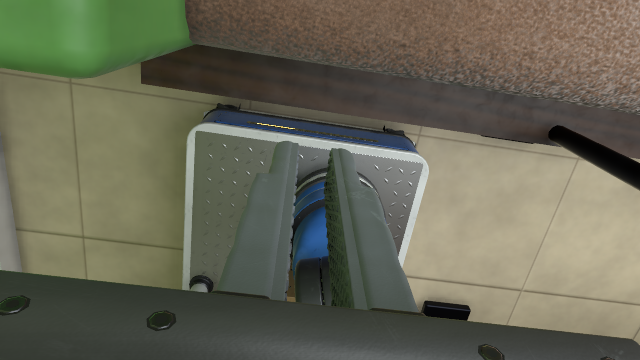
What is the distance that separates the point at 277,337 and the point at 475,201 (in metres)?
1.265

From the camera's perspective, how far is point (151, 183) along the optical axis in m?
1.198

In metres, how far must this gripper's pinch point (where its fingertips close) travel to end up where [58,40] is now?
0.238

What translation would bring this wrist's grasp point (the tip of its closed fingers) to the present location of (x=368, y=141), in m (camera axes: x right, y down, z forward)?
(0.114, -0.080, 0.710)

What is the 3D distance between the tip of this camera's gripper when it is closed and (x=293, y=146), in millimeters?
18

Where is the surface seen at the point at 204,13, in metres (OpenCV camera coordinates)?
(-0.148, -0.213, 0.519)

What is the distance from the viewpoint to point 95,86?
108.4cm

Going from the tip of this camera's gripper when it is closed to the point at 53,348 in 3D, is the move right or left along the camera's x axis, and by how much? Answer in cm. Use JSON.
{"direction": "left", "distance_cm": 3.6}

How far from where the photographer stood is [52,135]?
1135mm

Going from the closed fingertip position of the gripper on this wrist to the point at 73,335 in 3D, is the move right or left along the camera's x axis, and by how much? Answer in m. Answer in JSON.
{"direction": "left", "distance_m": 0.034}

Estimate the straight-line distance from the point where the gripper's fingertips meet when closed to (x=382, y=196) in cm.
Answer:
73.6

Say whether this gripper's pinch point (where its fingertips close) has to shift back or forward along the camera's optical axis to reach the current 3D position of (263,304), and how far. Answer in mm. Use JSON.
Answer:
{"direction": "back", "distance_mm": 132}

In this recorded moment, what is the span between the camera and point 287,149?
0.189 meters

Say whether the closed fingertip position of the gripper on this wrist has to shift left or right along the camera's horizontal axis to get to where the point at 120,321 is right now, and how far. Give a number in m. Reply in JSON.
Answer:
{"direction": "left", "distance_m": 0.029}

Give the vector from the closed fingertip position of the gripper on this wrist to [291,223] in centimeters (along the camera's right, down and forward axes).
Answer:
(-0.5, 2.0, -7.9)

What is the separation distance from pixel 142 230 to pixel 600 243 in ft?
4.772

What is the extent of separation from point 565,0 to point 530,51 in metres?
0.069

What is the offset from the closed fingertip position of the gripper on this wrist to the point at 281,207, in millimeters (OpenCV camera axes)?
(-9, 16, -72)

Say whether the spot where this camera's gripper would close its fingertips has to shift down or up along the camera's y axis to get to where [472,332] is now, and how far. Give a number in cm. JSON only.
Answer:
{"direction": "down", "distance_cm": 3.6}

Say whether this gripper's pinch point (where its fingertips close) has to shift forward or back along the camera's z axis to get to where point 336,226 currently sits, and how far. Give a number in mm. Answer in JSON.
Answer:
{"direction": "back", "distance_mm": 67}
